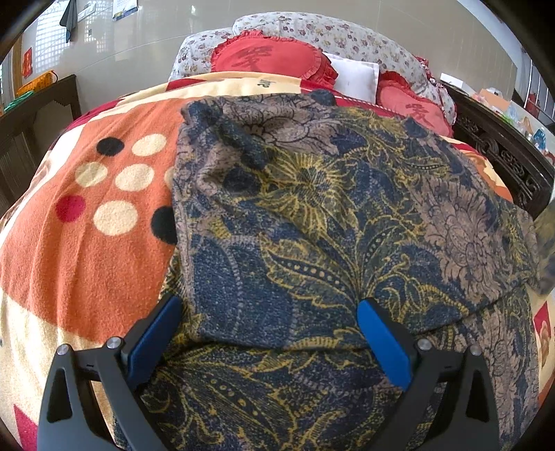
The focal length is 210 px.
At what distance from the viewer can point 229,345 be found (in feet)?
0.297

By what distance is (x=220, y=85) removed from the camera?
0.228m

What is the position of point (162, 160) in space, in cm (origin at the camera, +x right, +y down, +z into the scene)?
(-9.1, -6.5, 15.6)

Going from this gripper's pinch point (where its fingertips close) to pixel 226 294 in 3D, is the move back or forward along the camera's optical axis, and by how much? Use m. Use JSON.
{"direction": "back", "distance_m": 0.031}

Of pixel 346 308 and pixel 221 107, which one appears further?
pixel 221 107

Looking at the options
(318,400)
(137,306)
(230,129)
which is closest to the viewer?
(318,400)

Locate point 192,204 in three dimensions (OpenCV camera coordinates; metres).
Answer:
(-0.046, -0.020, 0.123)

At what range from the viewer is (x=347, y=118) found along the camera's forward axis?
0.588 feet

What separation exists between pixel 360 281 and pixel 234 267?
72 mm

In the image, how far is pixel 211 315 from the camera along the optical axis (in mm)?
93

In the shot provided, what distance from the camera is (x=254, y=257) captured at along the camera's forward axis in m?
0.111

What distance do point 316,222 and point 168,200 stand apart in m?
0.104

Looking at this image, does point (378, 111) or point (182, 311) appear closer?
point (182, 311)

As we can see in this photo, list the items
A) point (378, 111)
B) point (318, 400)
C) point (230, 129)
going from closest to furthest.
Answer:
point (318, 400) → point (230, 129) → point (378, 111)

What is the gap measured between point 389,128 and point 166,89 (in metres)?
0.373

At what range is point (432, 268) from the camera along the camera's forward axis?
12.2 cm

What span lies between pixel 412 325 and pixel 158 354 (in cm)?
13.5

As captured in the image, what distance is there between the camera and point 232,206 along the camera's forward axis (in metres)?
0.124

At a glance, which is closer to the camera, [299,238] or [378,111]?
[299,238]

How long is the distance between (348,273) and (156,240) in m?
0.118

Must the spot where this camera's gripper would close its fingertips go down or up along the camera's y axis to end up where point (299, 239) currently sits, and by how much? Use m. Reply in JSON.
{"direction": "up", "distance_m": 0.034}

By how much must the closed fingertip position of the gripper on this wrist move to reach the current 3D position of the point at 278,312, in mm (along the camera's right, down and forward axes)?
(5, 1, -34)

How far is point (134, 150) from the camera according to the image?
6.23 inches

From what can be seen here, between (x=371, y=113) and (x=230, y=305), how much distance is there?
23.2 centimetres

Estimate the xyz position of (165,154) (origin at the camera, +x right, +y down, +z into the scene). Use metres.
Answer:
(-0.090, -0.073, 0.160)

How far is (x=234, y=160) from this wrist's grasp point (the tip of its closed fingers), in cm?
8.9

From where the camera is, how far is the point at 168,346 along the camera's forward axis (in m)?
0.084
